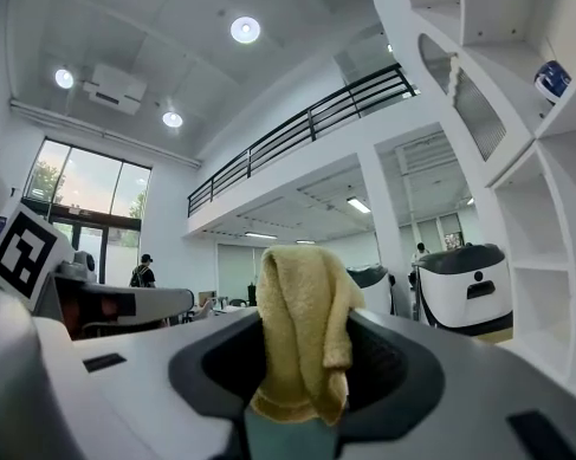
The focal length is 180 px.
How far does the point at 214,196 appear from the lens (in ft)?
13.833

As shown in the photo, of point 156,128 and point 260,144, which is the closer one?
point 260,144

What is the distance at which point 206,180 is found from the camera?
475.7 centimetres

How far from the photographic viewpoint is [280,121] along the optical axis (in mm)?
3251

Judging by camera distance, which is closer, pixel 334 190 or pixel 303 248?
pixel 303 248

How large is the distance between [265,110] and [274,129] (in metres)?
1.026

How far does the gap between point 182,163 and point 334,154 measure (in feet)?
16.663

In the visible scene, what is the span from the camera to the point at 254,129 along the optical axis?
374.7 cm

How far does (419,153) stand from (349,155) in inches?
43.84

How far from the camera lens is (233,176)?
3.809 meters

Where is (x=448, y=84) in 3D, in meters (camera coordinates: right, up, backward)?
(0.528, 0.493, -0.349)

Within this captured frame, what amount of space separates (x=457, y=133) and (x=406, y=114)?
2.446ft

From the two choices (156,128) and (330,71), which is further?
(156,128)

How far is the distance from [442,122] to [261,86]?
12.710 feet

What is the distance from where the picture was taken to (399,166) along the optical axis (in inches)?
90.60

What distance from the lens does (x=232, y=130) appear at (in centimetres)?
436.0

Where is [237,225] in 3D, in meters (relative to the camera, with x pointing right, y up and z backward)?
(-1.390, 0.124, -4.840)

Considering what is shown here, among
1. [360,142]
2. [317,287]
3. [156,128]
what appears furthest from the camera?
[156,128]

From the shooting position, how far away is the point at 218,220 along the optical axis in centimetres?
391.4

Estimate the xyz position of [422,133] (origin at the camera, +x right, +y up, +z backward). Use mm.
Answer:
(1452, 1064, -1472)

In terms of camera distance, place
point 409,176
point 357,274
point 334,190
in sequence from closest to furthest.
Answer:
point 357,274 < point 409,176 < point 334,190

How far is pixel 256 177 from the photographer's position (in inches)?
118.91

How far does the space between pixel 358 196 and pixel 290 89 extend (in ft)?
9.262
